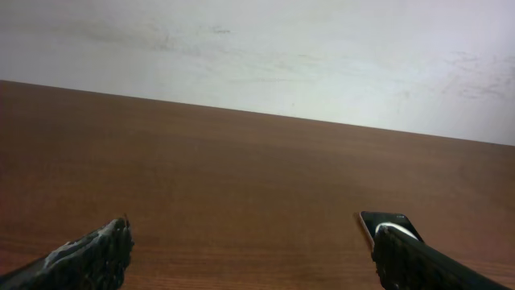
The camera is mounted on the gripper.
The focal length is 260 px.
Query: The phone at <372, 218> is how far from the camera?
1: 61 centimetres
2: 102 centimetres
3: 22 centimetres
4: 36 centimetres
Result: 4
Query: what's the side-to-side gap from the fingers to the phone at <372, 218>
1: left 16 centimetres
2: right 16 centimetres
Result: 2
